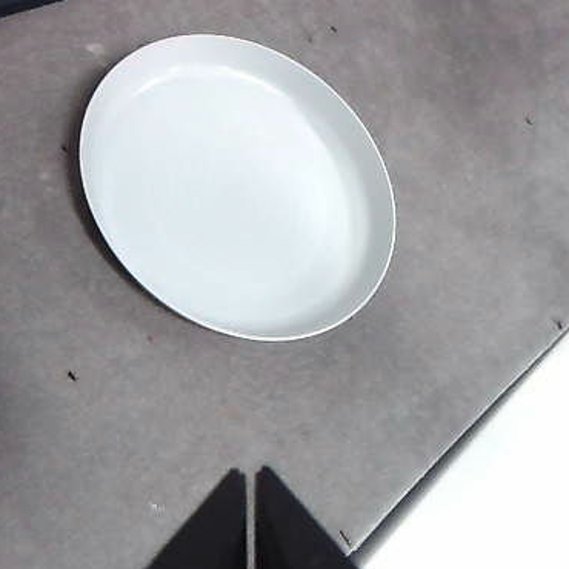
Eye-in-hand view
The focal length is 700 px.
Input: Let's figure out how wide the plate at (236, 180) is. (in cm) Roughly is fine.
Output: 19 centimeters
Input: How far into the scene is the plate at (236, 180), counting from the camera (cm)? Roughly is fine.
Output: 40 centimeters
